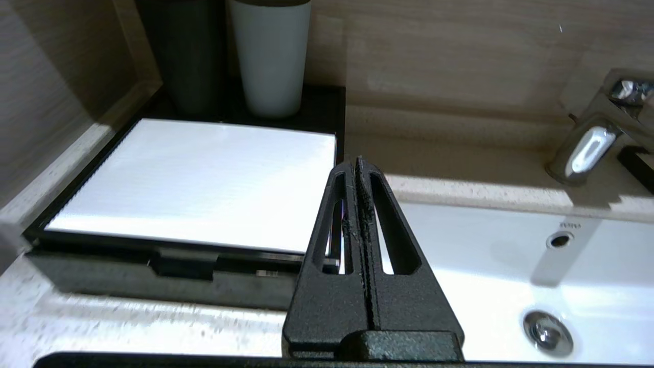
Point (410, 99) vs point (214, 81): is the first one nearer the camera?
Answer:
No
Point (250, 159) vs point (387, 70): is the first one nearer the camera?
Answer:
Yes
Point (467, 288) vs point (232, 108): is the first one nearer the camera?
Answer:
No
What's the distance to point (158, 30) from the camera position?
Answer:
28.1 cm
How far is point (232, 108) to point (158, 30)?
Answer:
9.6 cm
Can you measure point (387, 70) to point (467, 288)?
Answer:
30.3 cm
